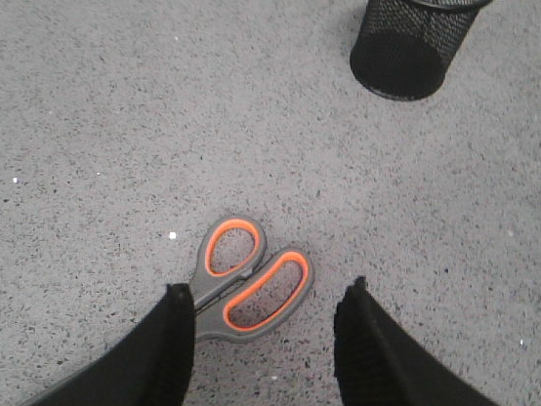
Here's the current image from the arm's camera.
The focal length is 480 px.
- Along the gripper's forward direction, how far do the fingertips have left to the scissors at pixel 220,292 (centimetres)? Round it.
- 16 cm.
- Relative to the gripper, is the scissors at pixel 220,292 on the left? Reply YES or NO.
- YES.
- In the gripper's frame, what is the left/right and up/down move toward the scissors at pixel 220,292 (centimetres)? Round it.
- Left by 3 cm; down by 10 cm.
